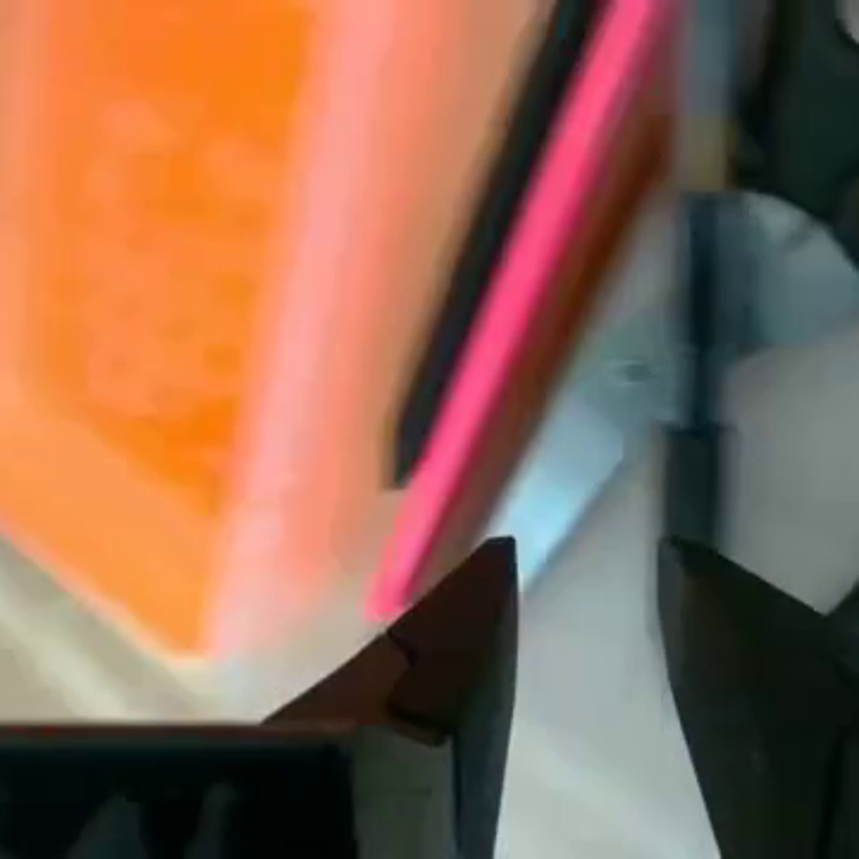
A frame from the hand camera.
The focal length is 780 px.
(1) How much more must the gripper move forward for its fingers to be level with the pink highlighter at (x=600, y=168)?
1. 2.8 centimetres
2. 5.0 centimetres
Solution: 1
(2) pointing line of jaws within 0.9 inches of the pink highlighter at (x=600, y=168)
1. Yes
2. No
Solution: 2
